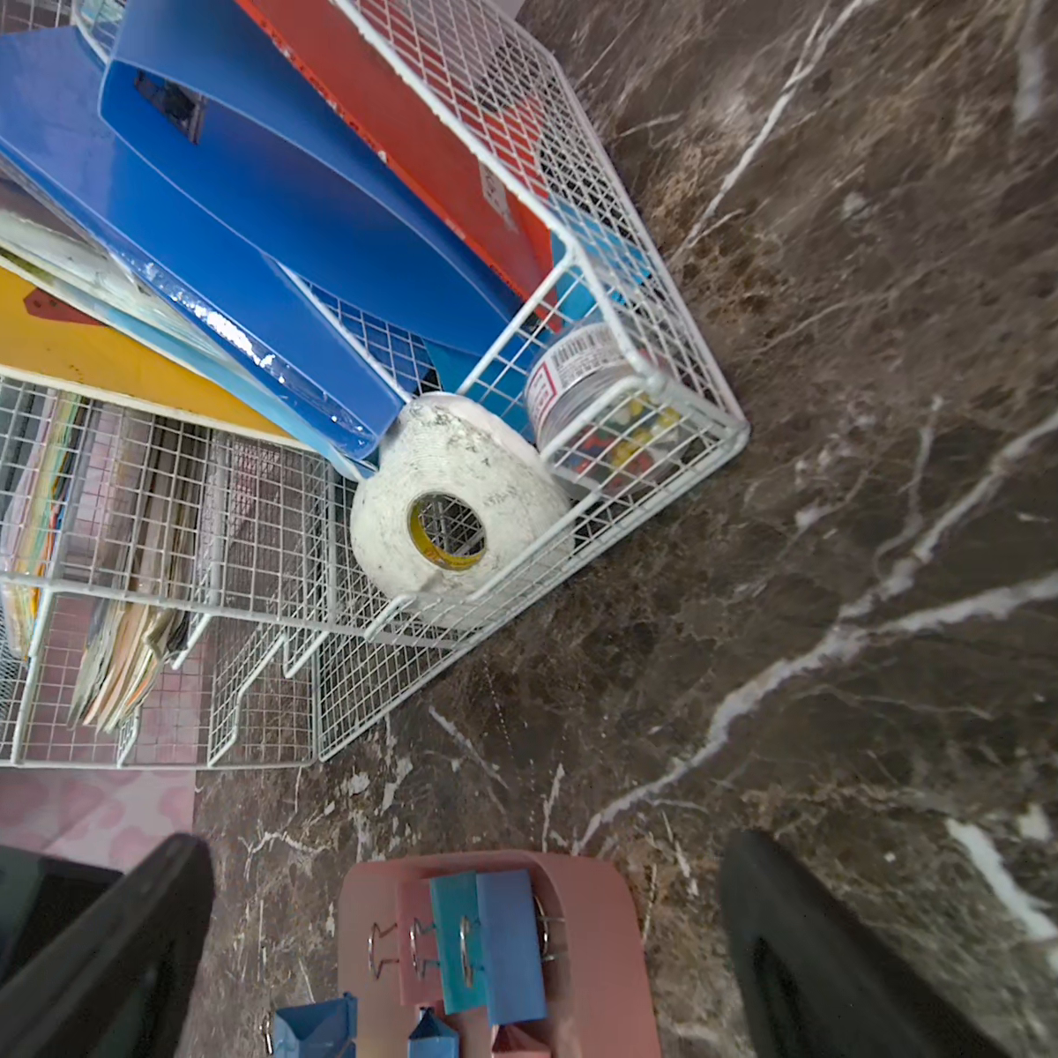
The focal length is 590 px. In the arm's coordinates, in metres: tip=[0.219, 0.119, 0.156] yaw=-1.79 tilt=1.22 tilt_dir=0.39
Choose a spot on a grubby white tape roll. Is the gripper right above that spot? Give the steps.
Grubby white tape roll: pixel (460, 497)
Where the gripper would land: (892, 846)
Gap right in the image ≈ -0.113 m
Gap up in the image ≈ 0.129 m
Image right, in the arm's axes = (cos(yaw), sin(yaw)) = (cos(-1.79), sin(-1.79)) = (-0.217, -0.976)
Image up, in the arm's axes = (-sin(yaw), cos(yaw)) = (0.976, -0.217)
Move = gap right · image right + gap up · image up = -0.113 · (-0.217, -0.976) + 0.129 · (0.976, -0.217) = (0.150, 0.082) m
Goal = tip + move = (0.219, 0.119) + (0.150, 0.082) = (0.369, 0.201) m
Distance to move = √(0.150² + 0.082²) = 0.171 m
Lined up (within 0.02 m)? 0.171 ≥ 0.02, so no
